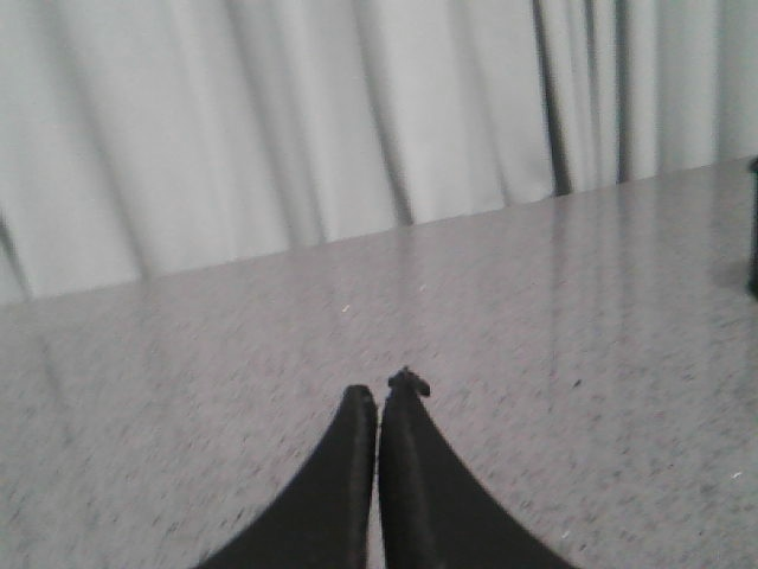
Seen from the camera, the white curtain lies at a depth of 23 inches.
